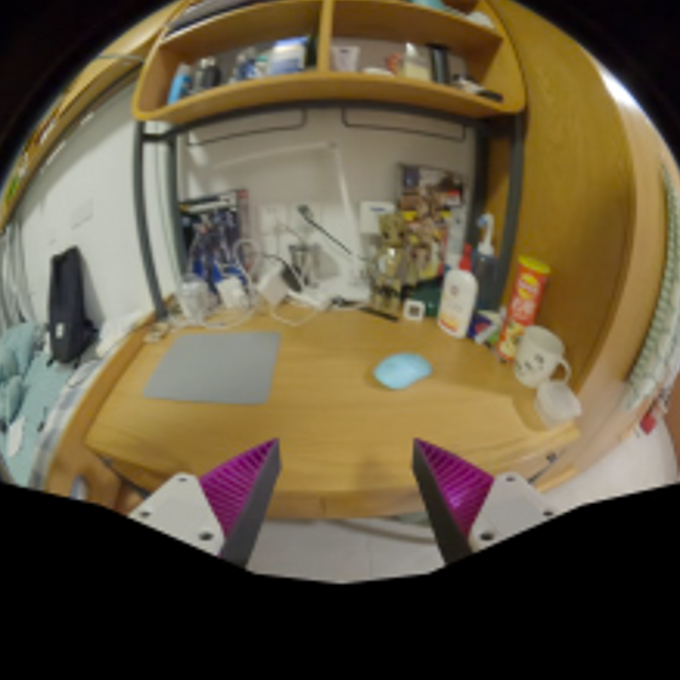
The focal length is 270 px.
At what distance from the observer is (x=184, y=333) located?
1.934 ft

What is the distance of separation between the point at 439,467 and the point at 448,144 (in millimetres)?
800

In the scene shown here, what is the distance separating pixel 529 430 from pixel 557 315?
25.0 cm

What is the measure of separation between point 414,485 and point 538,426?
249 mm

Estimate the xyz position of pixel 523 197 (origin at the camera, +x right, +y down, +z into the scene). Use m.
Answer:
(0.424, -0.330, 0.453)

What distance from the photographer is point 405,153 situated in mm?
596

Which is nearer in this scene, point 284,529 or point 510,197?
point 510,197

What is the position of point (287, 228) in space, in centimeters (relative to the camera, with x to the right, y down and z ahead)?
(-14.8, -31.2, 70.6)

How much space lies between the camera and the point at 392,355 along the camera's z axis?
522 mm

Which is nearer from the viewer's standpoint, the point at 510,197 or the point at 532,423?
the point at 532,423

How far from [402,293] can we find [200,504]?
2.394 feet

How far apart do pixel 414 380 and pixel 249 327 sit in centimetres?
38.4

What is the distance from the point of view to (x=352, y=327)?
23.89 inches

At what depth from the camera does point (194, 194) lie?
0.64m

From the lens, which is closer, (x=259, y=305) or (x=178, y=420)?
(x=178, y=420)

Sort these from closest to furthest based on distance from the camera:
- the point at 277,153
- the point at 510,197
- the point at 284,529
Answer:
the point at 510,197, the point at 277,153, the point at 284,529

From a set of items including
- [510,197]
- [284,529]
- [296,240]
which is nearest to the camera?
[510,197]

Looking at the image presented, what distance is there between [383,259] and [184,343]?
0.53 m

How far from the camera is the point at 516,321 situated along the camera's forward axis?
45.2 centimetres

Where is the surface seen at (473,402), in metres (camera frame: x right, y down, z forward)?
(0.224, 0.105, 0.411)

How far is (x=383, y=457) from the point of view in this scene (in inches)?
13.30

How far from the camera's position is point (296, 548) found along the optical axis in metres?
0.83

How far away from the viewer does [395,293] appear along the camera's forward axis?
65.4cm
